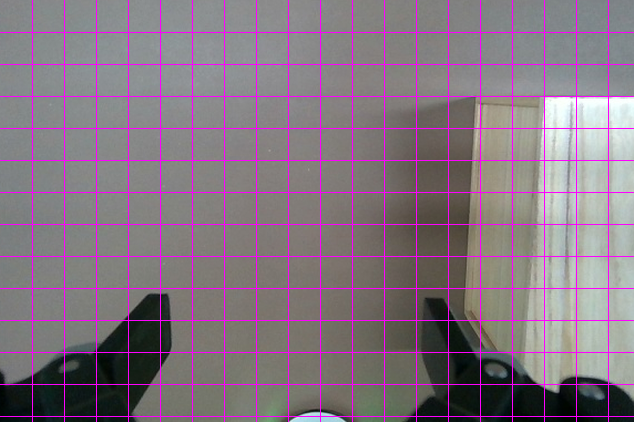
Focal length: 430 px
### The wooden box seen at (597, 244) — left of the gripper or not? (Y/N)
N

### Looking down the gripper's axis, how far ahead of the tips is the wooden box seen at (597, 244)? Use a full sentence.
Along where the gripper points, the separation between its tips and the wooden box seen at (597, 244) is 283 millimetres.

